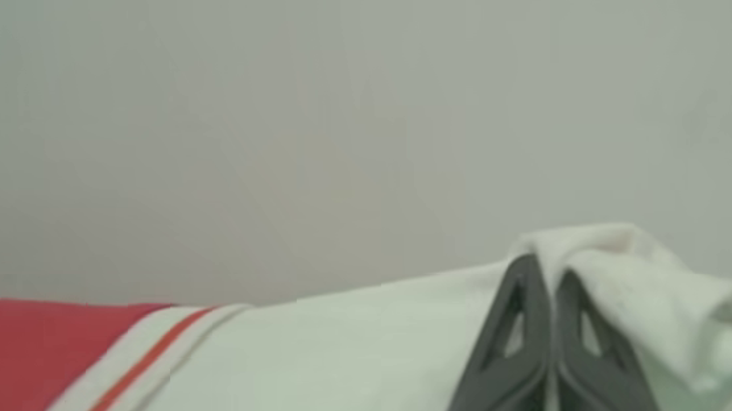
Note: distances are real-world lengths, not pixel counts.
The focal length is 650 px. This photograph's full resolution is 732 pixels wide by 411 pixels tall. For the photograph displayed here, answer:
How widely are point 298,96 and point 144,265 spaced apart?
0.144 m

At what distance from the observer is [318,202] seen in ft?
1.251

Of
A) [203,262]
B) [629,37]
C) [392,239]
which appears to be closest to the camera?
[629,37]

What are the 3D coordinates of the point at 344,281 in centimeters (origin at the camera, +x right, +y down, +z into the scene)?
(-1.1, 4.3, 38.6)

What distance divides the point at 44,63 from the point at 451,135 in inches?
9.22

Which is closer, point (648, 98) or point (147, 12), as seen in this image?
point (648, 98)

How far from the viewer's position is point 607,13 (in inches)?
12.08

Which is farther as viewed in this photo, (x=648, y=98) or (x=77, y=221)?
(x=77, y=221)

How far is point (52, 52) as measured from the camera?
1.367 ft

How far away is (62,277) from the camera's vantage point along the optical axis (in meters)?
0.449

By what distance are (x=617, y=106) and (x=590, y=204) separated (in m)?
0.054

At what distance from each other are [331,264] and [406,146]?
82 millimetres

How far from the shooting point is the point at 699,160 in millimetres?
305

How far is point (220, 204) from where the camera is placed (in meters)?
0.402

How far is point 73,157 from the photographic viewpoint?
428 millimetres

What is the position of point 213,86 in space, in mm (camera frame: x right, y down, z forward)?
(-79, -65, 388)

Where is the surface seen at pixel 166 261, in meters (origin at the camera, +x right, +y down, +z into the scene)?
(-0.112, 0.033, 0.422)

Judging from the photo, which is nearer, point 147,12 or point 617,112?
point 617,112

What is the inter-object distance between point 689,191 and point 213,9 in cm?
26.9

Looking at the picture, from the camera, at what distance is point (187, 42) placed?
388 mm

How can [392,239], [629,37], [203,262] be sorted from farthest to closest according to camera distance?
[203,262], [392,239], [629,37]

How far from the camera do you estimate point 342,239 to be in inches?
15.01

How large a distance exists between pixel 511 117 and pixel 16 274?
1.060ft
